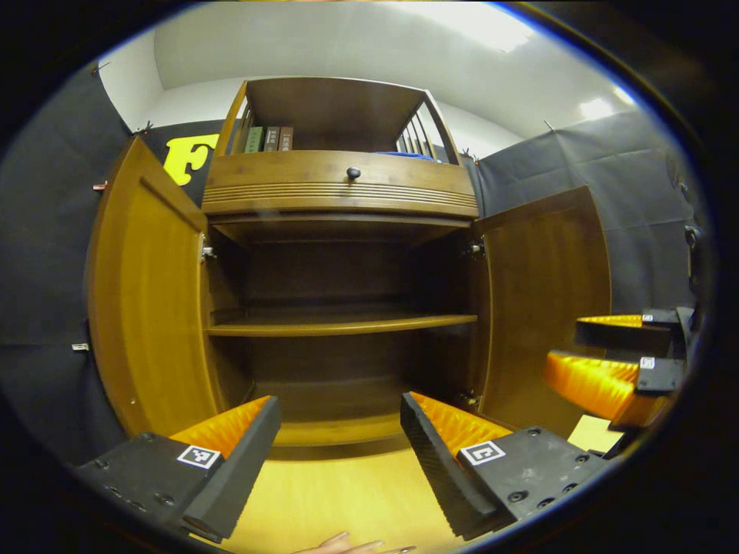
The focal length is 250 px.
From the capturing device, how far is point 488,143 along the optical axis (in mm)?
1799

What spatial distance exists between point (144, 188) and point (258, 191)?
26.3cm

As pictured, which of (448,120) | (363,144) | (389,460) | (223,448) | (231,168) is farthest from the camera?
(448,120)

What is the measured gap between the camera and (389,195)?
0.46 metres

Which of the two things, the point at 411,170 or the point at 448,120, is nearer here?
the point at 411,170

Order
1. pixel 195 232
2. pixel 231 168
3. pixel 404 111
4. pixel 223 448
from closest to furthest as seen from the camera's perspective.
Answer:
pixel 223 448
pixel 195 232
pixel 231 168
pixel 404 111

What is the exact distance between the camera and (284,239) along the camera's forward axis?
66.6cm

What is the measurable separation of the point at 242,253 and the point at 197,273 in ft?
1.24

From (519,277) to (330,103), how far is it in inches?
32.30

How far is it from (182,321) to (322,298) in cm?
55.3

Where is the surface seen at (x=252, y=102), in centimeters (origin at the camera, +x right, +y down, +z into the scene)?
(-36.2, -68.4, 56.4)

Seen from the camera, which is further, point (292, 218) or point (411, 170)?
point (411, 170)

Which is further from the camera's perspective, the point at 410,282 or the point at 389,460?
the point at 410,282

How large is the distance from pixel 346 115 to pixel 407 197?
0.57 m

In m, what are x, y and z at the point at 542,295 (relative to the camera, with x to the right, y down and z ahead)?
(0.294, 0.032, 0.340)

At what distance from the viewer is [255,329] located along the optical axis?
1.260ft

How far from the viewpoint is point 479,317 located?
0.49 m

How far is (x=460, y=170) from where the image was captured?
1.687 feet

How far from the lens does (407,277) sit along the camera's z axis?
0.87 meters

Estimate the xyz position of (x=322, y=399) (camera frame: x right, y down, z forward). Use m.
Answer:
(-0.135, 0.435, 0.669)

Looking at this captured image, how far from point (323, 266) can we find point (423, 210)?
1.464 ft

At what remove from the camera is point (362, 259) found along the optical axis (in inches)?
33.05

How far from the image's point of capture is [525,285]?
0.38 meters
